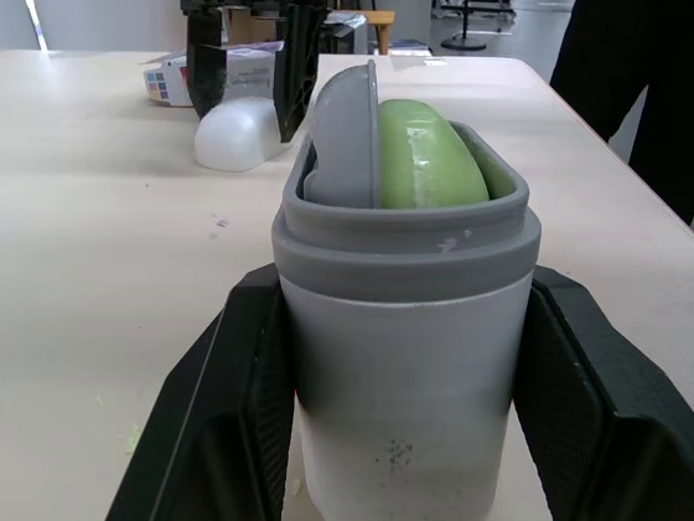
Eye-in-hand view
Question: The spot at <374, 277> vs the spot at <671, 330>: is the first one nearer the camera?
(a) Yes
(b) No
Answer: (a) Yes

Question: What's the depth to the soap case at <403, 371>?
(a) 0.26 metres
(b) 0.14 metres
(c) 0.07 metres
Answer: (c) 0.07 metres

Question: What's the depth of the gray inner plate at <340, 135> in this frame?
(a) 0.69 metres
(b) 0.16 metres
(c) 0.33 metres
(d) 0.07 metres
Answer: (d) 0.07 metres

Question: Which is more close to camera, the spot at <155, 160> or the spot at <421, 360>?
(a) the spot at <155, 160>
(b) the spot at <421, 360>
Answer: (b) the spot at <421, 360>

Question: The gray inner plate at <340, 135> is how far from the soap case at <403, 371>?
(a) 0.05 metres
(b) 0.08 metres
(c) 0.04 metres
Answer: (c) 0.04 metres

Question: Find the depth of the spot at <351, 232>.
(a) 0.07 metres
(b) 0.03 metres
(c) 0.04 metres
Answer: (a) 0.07 metres

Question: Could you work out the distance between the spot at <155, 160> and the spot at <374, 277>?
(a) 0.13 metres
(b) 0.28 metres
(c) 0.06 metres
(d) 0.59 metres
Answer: (b) 0.28 metres

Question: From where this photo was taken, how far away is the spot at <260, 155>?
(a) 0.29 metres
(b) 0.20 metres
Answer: (a) 0.29 metres

